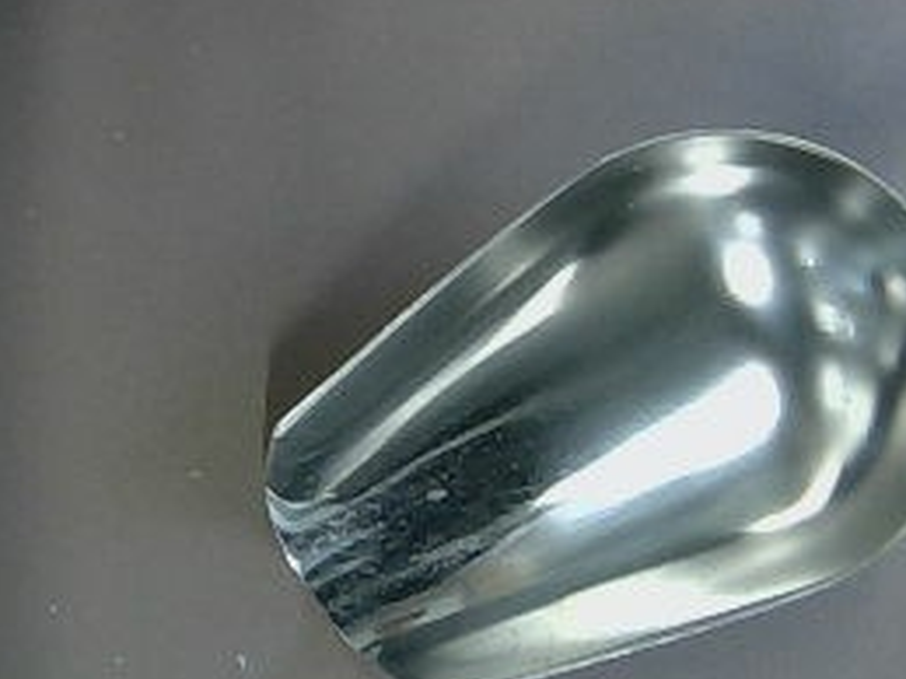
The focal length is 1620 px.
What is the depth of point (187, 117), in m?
0.36
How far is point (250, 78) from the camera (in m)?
0.36
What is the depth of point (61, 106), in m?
0.36
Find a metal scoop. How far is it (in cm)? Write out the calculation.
Pixel: (680, 400)
Edges: (779, 137), (904, 531)
Size in the image = sqrt((904 - 779)**2 + (531 - 137)**2) = 413 px
True size ~ 8.2 cm
Depth = focal length * true size / size in the image = 1620 * 8.2 / 413 = 32.2 cm
